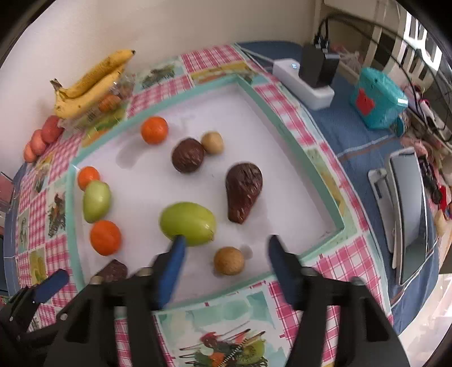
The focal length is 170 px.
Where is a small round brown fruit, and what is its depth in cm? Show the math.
Pixel: (228, 259)
Endpoints: (213, 260), (244, 260)
Span in pixels = 244 - 213 = 31 px
Actual span: about 2.6 cm
Depth = focal length * actual span / span in pixels = 170 * 2.6 / 31 = 14.3 cm
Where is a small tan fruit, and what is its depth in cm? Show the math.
Pixel: (212, 143)
Endpoints: (203, 147), (222, 138)
Span in pixels = sqrt((222 - 203)^2 + (147 - 138)^2) = 21 px
Actual span: about 2.2 cm
Depth = focal length * actual span / span in pixels = 170 * 2.2 / 21 = 17.8 cm
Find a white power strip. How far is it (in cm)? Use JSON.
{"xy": [317, 98], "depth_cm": 19.6}
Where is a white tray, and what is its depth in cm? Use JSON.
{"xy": [295, 207], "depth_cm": 16.4}
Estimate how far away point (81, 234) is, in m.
0.172
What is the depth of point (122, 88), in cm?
23.9
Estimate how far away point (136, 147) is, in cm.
20.9
